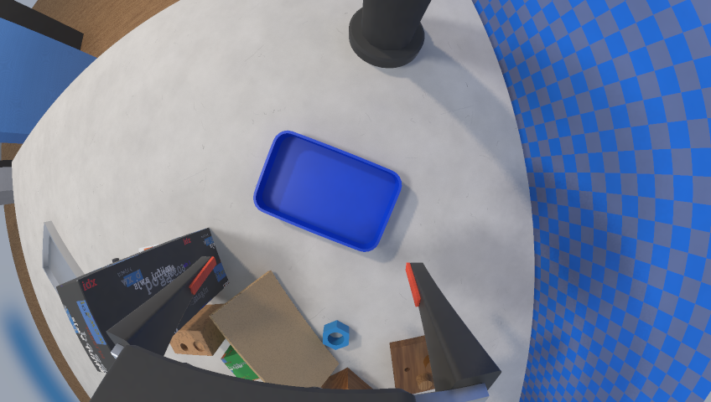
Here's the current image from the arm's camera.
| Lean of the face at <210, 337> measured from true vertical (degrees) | 0° |
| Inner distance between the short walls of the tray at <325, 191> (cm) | 13.6 centimetres |
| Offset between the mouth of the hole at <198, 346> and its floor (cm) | 0.4 centimetres |
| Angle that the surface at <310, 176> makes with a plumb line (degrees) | 90° |
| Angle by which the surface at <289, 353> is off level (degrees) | 54° |
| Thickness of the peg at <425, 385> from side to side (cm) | 2.0 centimetres |
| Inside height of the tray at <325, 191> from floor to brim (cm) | 2.2 centimetres |
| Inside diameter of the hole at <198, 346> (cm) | 1.5 centimetres |
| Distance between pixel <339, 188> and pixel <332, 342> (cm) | 19.2 centimetres |
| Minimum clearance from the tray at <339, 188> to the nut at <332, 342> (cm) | 10.3 centimetres |
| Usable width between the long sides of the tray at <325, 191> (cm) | 8.4 centimetres |
